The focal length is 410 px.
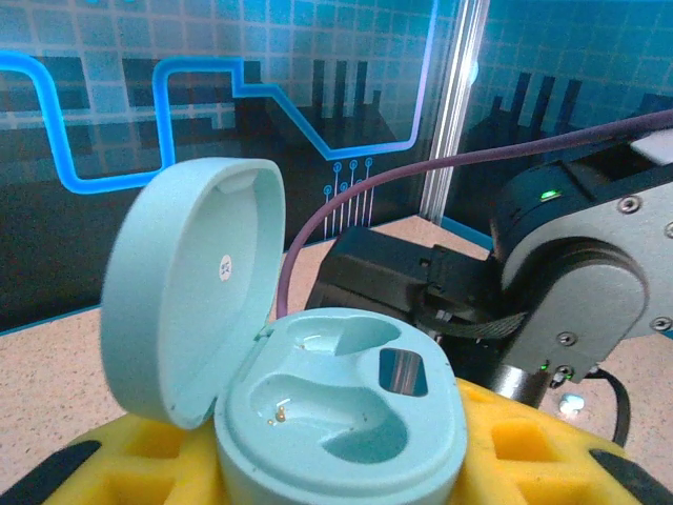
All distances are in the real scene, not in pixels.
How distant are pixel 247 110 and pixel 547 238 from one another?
19.96 inches

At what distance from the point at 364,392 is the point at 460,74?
815 millimetres

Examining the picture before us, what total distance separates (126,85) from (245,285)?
0.477m

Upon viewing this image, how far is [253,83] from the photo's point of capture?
0.559m

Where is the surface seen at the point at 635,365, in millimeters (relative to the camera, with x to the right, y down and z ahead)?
(373, 142, 505)

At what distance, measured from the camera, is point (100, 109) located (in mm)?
461

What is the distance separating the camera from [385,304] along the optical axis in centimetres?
19.0

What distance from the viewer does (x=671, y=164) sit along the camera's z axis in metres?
0.141

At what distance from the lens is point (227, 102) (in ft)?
1.800

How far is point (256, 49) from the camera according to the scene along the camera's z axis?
0.542m

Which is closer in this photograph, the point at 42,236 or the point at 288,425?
the point at 288,425

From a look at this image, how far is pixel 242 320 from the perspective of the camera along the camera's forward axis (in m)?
0.091

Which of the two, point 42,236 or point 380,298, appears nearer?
point 380,298

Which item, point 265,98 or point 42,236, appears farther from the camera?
point 265,98

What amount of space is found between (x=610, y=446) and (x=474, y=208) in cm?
82.6

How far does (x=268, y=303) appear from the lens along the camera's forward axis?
9.6 centimetres

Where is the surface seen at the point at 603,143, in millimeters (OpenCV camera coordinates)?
(124, -50, 188)

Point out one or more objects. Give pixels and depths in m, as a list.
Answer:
- light-blue charging case (347,404): 0.067 m
